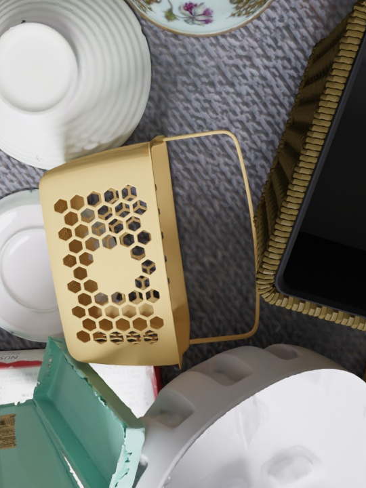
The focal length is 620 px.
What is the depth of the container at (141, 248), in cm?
52.9
